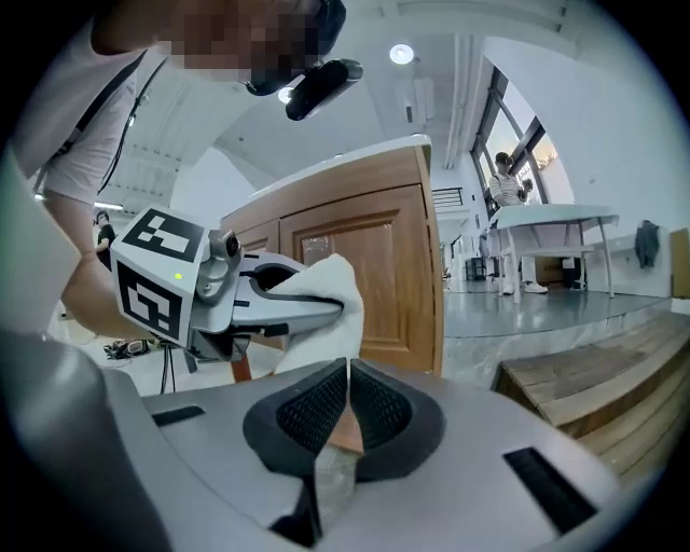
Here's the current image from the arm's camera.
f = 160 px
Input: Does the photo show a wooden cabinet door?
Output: yes
